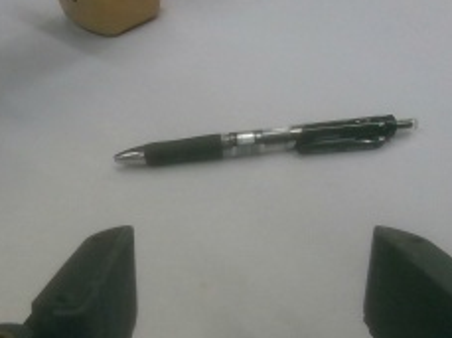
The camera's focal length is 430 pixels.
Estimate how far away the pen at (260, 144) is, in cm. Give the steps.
Actual size: about 15.2 cm
Opposite edges: (115, 161), (413, 127)
Size in the image = sqrt((413 - 115)^2 + (161 - 127)^2) = 300 px
Distance = focal length * actual size / size in the image = 430 * 15.2 / 300 = 21.8 cm
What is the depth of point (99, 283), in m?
0.074
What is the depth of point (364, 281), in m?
0.164
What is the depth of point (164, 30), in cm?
31.8
